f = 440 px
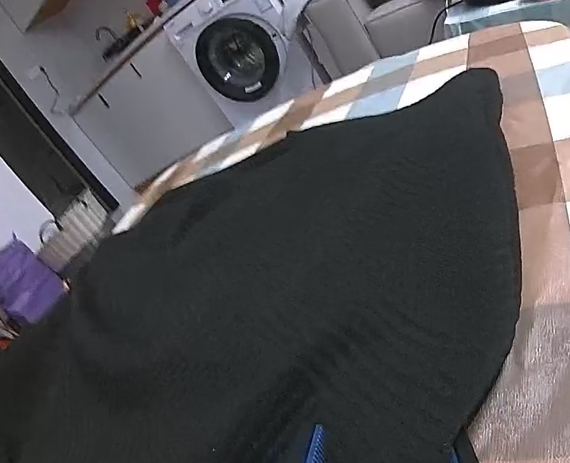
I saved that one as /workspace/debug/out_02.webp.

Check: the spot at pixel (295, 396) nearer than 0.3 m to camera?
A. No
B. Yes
B
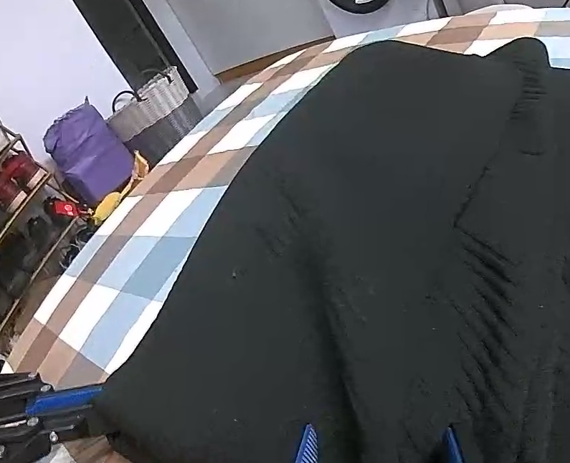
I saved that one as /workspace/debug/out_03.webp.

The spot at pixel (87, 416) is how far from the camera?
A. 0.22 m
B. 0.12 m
A
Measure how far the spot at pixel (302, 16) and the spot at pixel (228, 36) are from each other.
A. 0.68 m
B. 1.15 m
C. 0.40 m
A
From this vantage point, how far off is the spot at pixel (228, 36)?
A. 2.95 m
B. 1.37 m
A
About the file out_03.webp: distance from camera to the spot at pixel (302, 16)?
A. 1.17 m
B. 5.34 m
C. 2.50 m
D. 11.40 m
C
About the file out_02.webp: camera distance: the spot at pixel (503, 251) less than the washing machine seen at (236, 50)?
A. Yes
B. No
A
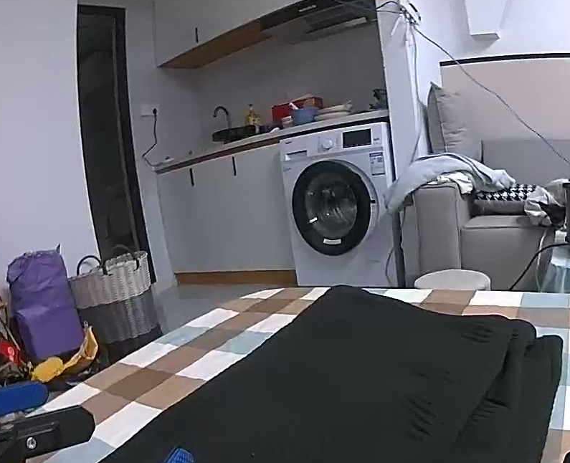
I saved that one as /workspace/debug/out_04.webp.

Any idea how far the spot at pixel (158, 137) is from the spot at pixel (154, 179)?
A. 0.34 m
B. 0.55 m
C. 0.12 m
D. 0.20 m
A
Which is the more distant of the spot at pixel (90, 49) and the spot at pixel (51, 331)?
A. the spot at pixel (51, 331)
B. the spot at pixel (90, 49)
B
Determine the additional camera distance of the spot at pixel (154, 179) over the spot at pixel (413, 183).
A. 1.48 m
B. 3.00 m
A
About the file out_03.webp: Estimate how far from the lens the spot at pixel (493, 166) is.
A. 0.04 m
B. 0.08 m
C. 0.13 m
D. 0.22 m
D
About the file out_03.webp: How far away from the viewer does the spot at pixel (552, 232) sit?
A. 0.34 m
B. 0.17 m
B
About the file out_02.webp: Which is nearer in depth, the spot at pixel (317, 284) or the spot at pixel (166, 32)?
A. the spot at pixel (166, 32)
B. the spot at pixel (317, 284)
B
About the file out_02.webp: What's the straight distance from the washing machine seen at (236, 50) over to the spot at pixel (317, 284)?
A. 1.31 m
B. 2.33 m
B
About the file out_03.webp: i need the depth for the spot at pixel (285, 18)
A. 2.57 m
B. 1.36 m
A
